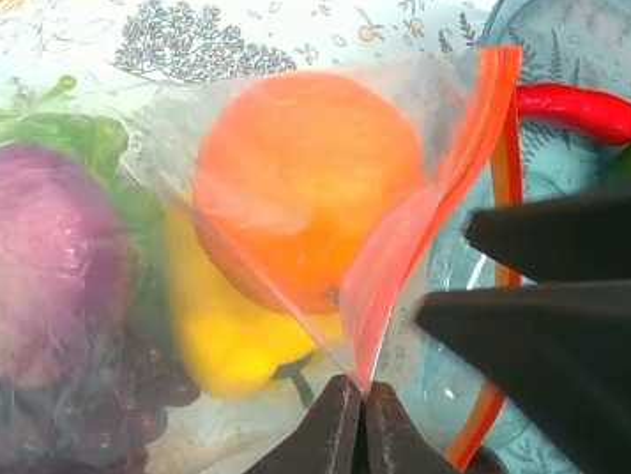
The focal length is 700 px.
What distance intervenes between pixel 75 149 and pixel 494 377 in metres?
0.205

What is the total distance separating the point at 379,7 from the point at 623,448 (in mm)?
288

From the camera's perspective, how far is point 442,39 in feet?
1.352

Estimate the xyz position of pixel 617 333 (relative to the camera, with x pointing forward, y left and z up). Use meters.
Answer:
(0.162, -0.074, -0.023)

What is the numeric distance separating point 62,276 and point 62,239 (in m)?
0.014

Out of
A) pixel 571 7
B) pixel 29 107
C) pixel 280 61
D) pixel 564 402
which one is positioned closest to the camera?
pixel 564 402

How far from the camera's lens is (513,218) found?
0.729 feet

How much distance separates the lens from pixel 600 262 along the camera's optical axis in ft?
0.707

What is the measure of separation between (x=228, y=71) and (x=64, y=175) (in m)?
0.111

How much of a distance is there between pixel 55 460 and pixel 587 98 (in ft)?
1.158

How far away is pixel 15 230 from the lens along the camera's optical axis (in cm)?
26.5

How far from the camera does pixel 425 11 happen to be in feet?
1.337

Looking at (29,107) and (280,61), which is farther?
(280,61)

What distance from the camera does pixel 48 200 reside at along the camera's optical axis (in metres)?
0.272

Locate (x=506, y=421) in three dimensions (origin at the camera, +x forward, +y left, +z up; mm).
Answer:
(430, -123, -119)

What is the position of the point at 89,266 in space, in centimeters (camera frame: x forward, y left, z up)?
(27.6, 8.7, -1.2)

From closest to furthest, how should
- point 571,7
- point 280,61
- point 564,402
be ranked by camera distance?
point 564,402 → point 280,61 → point 571,7

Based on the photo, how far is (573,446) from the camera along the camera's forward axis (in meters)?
0.184

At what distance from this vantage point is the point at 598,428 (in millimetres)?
180

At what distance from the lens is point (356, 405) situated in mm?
121

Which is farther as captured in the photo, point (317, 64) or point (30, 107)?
point (317, 64)

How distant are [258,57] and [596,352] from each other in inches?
9.82
